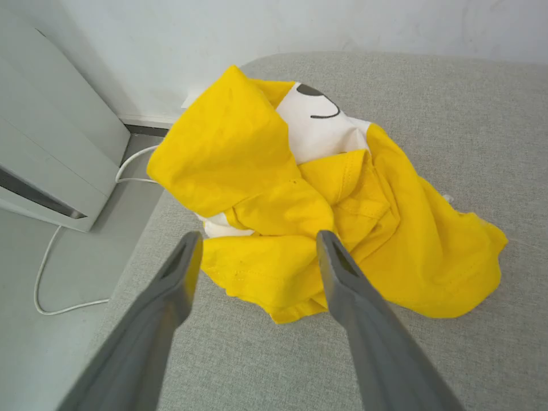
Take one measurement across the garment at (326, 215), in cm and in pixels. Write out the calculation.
Real size ≈ 15.4 cm
Opposite edges: (252, 302), (391, 140)
Size in the image = √((391 - 252)² + (302 - 140)²) = 213 px
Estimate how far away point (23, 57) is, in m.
0.545
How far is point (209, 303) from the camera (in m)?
0.220
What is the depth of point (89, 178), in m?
0.732
